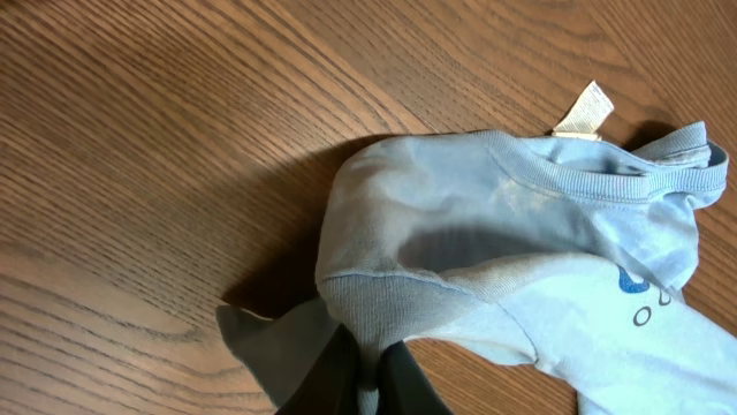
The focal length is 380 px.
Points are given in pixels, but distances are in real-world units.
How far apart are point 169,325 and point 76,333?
0.04 meters

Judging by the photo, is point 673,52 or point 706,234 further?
point 706,234

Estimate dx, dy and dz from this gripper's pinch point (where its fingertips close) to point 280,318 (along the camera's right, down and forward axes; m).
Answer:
(-0.048, 0.026, 0.108)

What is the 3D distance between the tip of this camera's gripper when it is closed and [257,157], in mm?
127

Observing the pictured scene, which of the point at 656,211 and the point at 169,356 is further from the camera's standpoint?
the point at 656,211

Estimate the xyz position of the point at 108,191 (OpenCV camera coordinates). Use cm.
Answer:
(-12.3, -0.8, 17.5)

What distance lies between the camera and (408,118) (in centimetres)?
21.1

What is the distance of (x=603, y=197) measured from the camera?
0.24 metres

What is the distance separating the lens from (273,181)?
0.20 m

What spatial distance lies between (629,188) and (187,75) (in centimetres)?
27.1

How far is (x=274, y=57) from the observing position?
0.612ft

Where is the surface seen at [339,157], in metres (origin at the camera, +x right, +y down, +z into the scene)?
(-0.017, -0.028, 0.203)

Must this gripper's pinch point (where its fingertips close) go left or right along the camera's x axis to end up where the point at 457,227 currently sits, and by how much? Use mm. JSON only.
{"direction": "right", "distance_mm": 54}

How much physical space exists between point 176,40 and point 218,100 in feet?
0.10

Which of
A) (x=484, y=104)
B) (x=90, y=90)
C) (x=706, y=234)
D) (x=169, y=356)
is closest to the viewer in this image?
(x=90, y=90)

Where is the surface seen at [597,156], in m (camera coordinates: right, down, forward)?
(0.149, -0.034, 0.243)

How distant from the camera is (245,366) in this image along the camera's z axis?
8.09 inches

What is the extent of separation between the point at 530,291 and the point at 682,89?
0.19 m

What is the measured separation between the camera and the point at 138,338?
7.45 inches

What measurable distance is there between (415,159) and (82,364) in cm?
20.0

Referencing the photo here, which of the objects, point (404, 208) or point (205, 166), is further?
point (404, 208)

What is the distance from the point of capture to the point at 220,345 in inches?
7.94

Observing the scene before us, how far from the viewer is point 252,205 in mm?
195

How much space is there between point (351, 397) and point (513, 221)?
193 millimetres

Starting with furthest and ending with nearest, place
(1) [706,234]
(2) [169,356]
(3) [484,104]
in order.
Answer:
(1) [706,234]
(3) [484,104]
(2) [169,356]

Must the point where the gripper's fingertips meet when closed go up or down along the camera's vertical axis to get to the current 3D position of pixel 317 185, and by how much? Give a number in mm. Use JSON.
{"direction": "up", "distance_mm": 46}

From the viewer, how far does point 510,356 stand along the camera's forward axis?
0.820 ft
